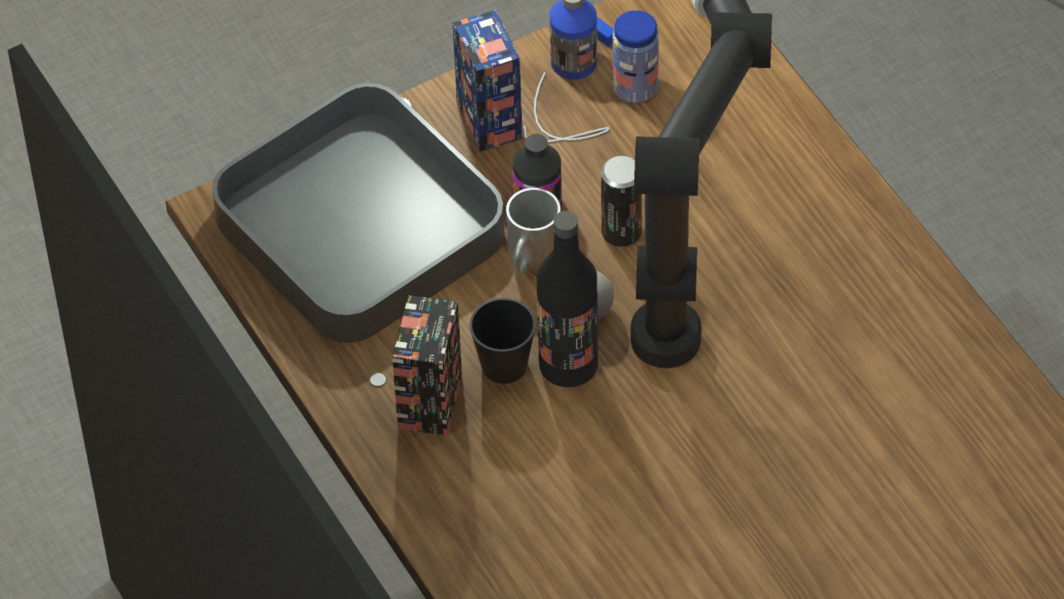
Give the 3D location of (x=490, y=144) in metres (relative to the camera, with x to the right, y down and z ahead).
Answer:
(-0.056, -0.207, 5.281)

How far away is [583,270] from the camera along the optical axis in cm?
489.6

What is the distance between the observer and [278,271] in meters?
5.114

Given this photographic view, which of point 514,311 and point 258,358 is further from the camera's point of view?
point 258,358

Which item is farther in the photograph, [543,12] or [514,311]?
[543,12]

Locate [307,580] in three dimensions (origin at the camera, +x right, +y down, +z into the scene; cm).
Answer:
(-26.4, 33.0, 464.7)

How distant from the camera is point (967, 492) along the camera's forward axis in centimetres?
495.0

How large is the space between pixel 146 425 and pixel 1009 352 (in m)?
1.116

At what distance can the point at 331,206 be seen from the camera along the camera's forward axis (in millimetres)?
5233

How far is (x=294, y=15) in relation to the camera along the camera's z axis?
255.87 inches

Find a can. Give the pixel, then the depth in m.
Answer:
[620,202], 5.106 m

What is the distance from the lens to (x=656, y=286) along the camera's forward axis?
495.0cm

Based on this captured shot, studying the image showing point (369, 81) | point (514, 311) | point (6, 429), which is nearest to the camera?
point (514, 311)

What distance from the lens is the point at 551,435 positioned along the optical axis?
16.447 feet

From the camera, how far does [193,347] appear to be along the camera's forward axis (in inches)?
183.34

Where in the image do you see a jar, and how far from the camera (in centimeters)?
(635, 56), 524.7 centimeters

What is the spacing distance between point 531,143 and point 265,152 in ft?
1.209

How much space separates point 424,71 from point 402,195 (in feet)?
3.946

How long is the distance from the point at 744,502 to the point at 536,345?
1.170 ft
